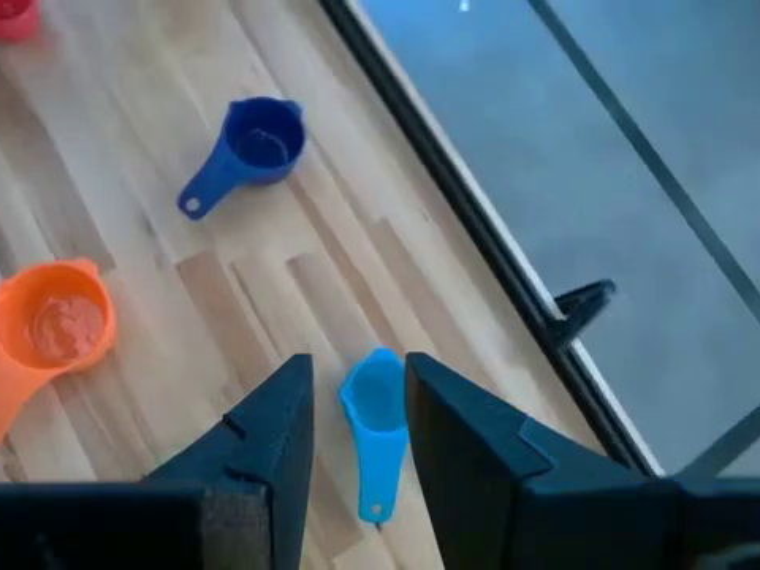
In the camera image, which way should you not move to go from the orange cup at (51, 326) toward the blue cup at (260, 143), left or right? left
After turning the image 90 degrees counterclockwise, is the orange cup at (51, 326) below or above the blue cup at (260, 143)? below
